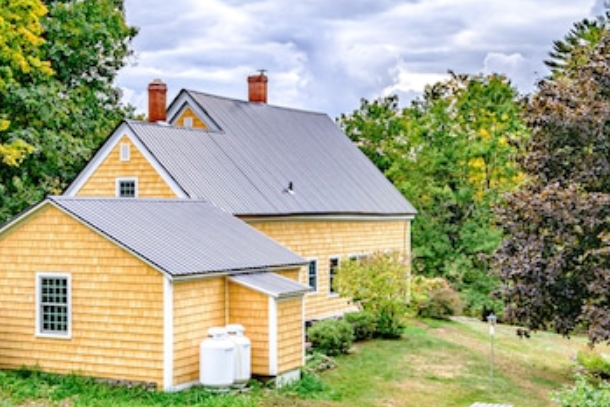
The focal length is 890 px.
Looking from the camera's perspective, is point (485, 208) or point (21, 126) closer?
point (21, 126)

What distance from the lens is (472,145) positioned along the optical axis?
44209 millimetres

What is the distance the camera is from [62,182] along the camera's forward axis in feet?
113

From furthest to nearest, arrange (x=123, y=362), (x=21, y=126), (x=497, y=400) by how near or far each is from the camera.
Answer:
(x=21, y=126)
(x=497, y=400)
(x=123, y=362)

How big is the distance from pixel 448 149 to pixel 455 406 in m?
24.6

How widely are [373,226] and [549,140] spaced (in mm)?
10269

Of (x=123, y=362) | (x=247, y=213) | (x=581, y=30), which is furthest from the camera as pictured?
(x=581, y=30)

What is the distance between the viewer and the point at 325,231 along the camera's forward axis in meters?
30.7

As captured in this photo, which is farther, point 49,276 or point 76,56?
point 76,56

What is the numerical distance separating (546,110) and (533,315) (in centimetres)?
550

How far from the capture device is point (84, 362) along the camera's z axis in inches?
740

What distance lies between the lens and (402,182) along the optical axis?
4497cm

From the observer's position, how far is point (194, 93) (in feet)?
102

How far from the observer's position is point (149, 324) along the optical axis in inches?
719

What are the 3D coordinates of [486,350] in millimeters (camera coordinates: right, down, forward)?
(5928, 4825, 29373)

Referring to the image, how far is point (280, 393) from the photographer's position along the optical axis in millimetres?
19147

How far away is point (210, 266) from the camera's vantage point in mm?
19638

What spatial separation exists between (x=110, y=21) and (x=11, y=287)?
18180 millimetres

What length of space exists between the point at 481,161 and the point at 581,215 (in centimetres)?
2171

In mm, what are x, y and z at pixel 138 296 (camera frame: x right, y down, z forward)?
(-3494, 1947, 18350)

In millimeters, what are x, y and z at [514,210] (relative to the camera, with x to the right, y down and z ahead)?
(5712, 215, 24885)

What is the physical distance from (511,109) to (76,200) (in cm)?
3325

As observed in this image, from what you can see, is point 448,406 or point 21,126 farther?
point 21,126
